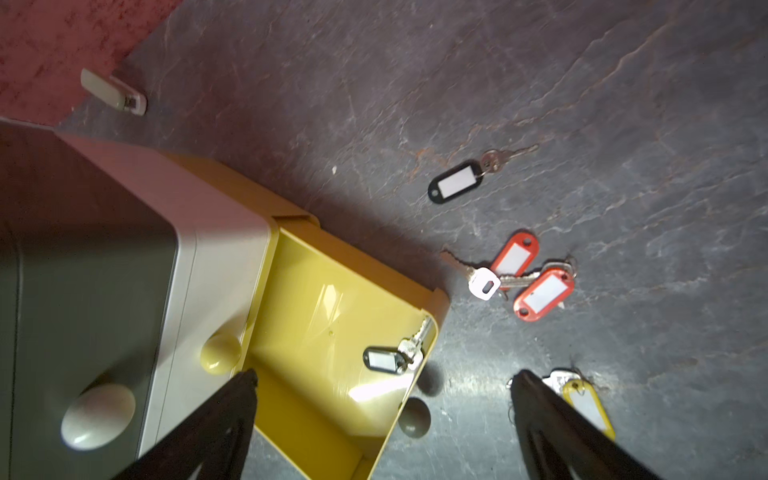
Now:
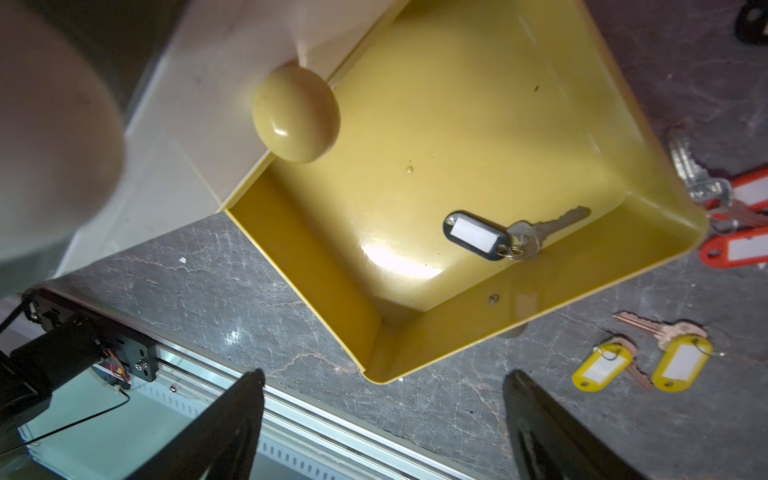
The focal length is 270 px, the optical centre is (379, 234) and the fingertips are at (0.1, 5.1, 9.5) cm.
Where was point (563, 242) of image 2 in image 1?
[434, 343]
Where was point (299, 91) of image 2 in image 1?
[216, 346]
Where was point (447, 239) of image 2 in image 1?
[369, 370]
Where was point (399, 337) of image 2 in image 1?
[372, 467]
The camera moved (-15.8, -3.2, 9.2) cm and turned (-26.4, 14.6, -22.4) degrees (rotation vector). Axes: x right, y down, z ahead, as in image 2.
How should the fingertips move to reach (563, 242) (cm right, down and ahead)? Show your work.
Same point in image 1: (434, 343)
Lens distortion: small
Corrected for the turn = (434, 343) rotated by (26.4, -14.6, 22.4) degrees = (345, 214)
Parallax in x = 345 - 563 = -218 px
Pixels from centre = 345 - 379 = -34 px
Depth = (focal length * move right - pixels from centre * move ahead) / parallax = (270 * (-15.8) - (-34) * 9.2) / (-218) = (-4266 - (-312.8)) / (-218) = -3953.2 / (-218) = 18.1 cm
Right of the camera = (x - centre x) * depth / focal length = (563 - 379) * 18.1 / 270 = 12.3 cm
Down from the camera = (y - centre y) * depth / focal length = (242 - 234) * 18.1 / 270 = 0.5 cm
Offset = (right, down, depth) - fingertips = (12.3, 0.5, 18.1) - (0.1, 5.1, 9.5) = (12.2, -4.6, 8.6) cm
Between the fingers? no
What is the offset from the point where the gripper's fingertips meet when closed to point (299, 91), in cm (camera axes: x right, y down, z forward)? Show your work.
Same point in image 1: (216, 346)
Lens distortion: small
Corrected for the turn = (216, 346) rotated by (26.4, -14.6, 22.4) degrees = (97, 130)
Parallax in x = 97 - 299 = -202 px
Pixels from centre = 97 - 379 = -282 px
Depth = (focal length * move right - pixels from centre * move ahead) / parallax = (270 * (-15.8) - (-282) * 9.2) / (-202) = (-4266 - (-2594.4)) / (-202) = -1671.6 / (-202) = 8.3 cm
Right of the camera ≈ -2.5 cm
Down from the camera ≈ -4.1 cm
Offset = (right, down, depth) - fingertips = (-2.5, -4.1, 8.3) - (0.1, 5.1, 9.5) = (-2.6, -9.2, -1.2) cm
Between the fingers? no
